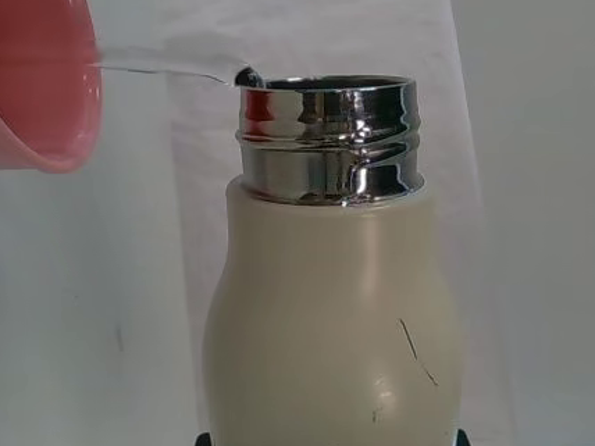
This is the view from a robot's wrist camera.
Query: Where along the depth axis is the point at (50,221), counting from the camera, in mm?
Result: I'd say 281 millimetres.
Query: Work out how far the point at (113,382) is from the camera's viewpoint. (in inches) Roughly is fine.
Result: Roughly 13 inches.
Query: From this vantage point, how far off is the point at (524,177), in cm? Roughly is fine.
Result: 70 centimetres or so.
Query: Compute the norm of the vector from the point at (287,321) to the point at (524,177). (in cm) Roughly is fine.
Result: Straight line: 65 centimetres.
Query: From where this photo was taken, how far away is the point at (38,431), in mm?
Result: I'd say 238 millimetres.
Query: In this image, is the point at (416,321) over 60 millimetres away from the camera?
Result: yep
